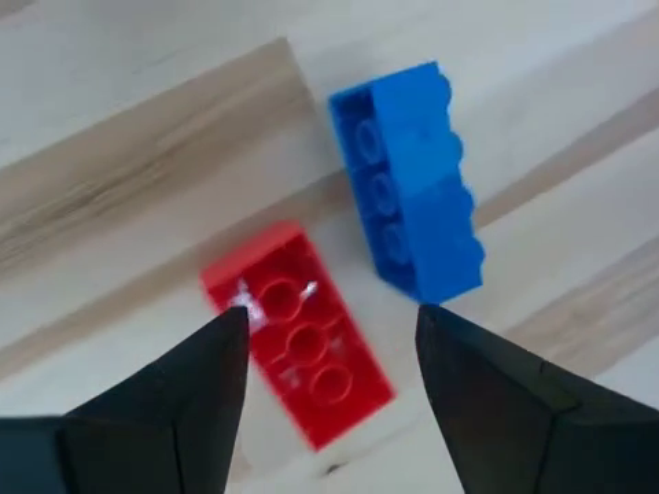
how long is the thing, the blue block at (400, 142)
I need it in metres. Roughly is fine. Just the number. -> 0.06
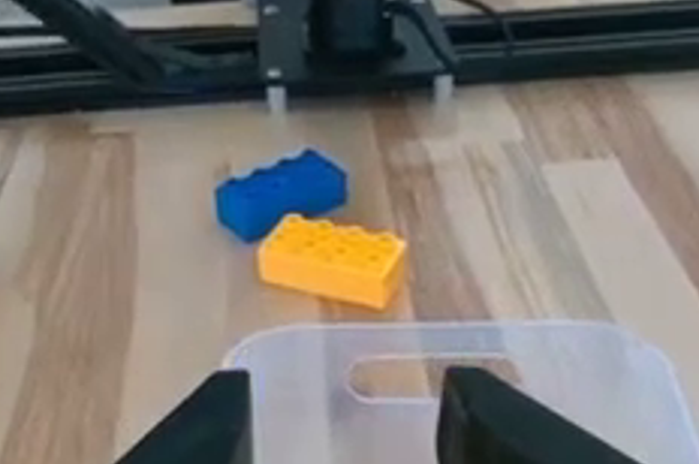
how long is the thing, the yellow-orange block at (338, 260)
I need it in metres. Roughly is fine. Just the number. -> 0.07
